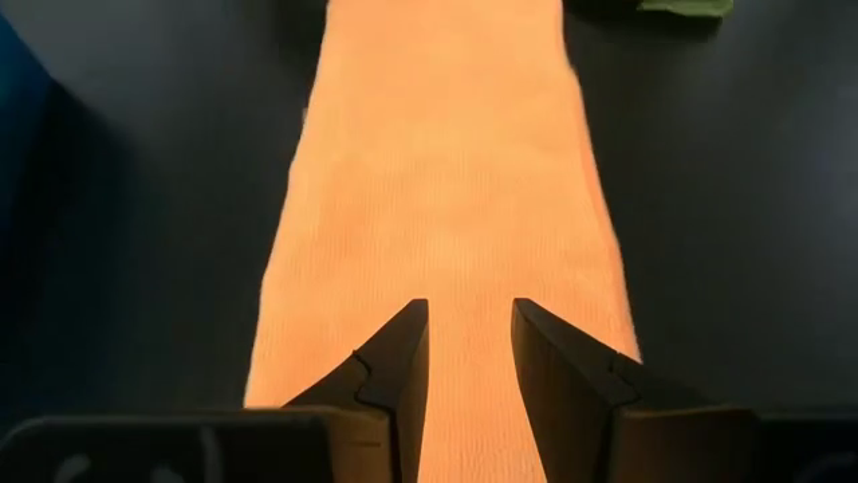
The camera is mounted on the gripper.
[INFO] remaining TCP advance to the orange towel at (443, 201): 113 mm
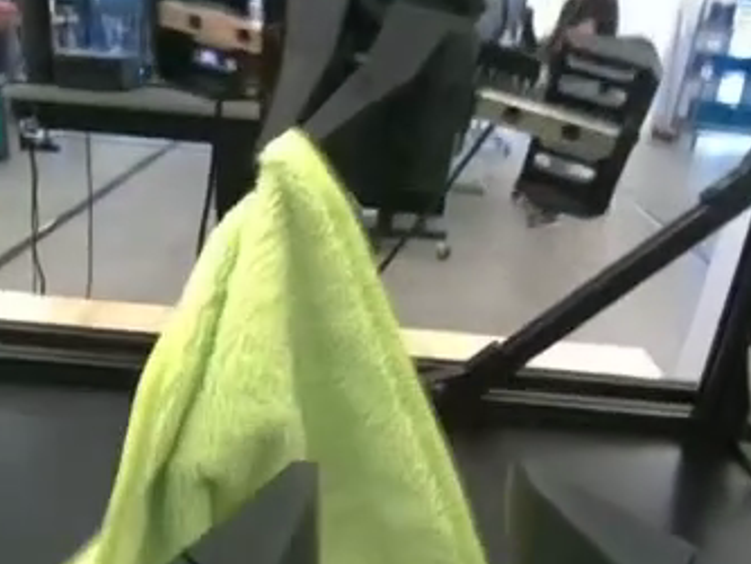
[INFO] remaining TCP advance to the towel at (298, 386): 34 mm
